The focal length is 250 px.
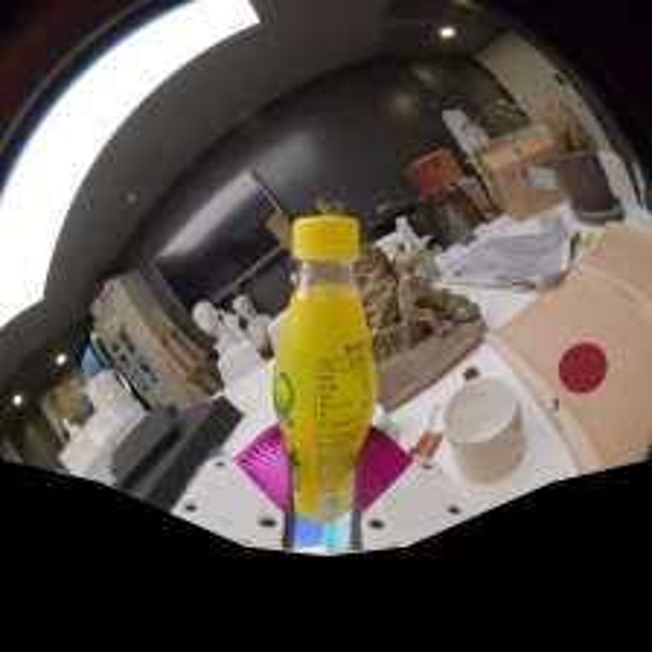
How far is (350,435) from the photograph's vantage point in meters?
0.10

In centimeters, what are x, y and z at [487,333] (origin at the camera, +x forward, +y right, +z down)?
(38.5, 28.4, 1.4)

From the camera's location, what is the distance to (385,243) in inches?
63.99

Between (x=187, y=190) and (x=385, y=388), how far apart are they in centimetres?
283.0

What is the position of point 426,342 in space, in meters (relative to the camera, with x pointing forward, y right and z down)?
(0.460, 0.191, 0.032)

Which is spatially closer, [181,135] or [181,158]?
[181,135]

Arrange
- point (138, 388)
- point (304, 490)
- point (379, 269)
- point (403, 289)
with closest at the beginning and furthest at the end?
1. point (304, 490)
2. point (403, 289)
3. point (379, 269)
4. point (138, 388)

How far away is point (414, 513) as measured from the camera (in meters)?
0.06

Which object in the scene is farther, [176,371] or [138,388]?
[138,388]

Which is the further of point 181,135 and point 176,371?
point 176,371

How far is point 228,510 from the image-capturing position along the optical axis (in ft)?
0.21

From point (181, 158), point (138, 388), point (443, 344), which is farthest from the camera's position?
point (138, 388)

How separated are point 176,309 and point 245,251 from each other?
3.828 feet

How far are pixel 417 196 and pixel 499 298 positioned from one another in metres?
2.08

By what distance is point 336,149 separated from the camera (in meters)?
2.00

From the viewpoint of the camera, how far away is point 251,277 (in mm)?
2454

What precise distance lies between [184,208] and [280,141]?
1.24 meters

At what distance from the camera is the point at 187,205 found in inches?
87.33

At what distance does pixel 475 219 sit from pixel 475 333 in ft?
5.63

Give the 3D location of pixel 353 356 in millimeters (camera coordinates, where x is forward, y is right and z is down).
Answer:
(99, 11, 12)

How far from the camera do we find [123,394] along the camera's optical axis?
1.30m

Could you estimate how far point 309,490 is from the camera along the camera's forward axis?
0.381 ft

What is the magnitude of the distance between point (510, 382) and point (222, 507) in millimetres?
374
